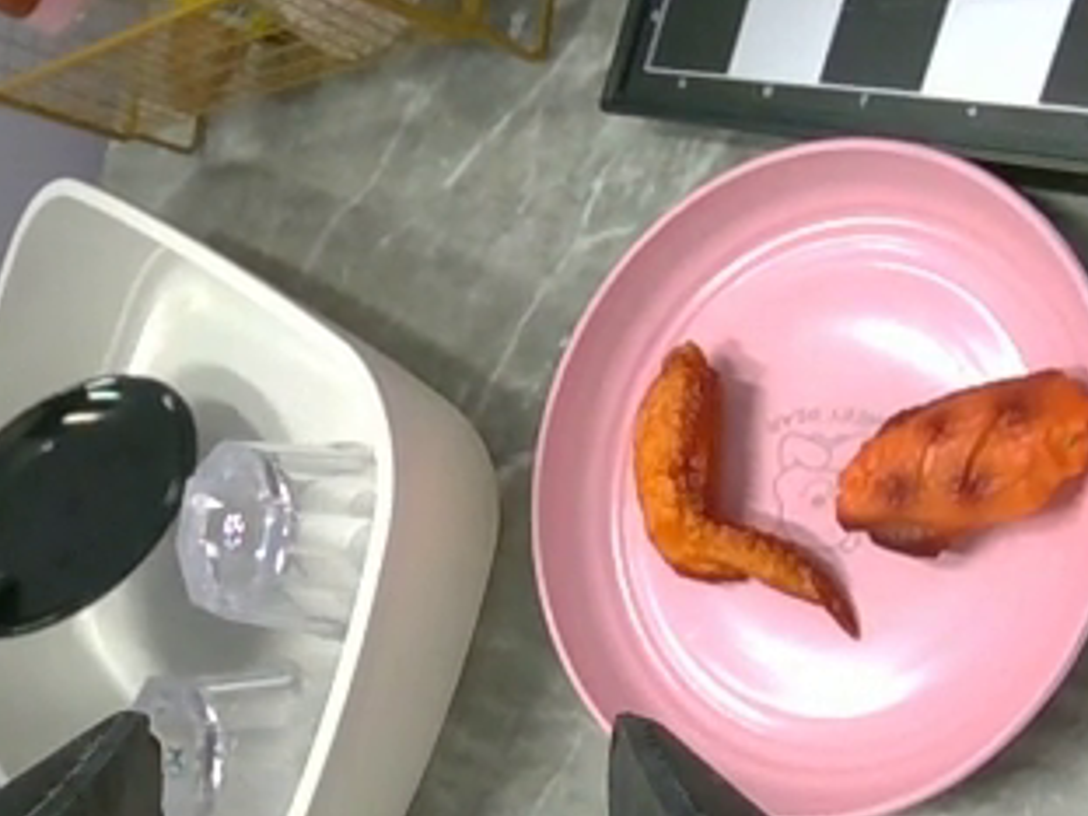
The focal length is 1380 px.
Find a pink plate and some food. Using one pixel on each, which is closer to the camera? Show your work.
Pink plate: pixel (851, 278), depth ≈ 41.7 cm
Food: pixel (984, 457), depth ≈ 36.0 cm
Depths: 36.0 < 41.7
Closer: food
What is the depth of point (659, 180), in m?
0.480
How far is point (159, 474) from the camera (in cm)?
61.8
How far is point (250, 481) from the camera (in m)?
0.497
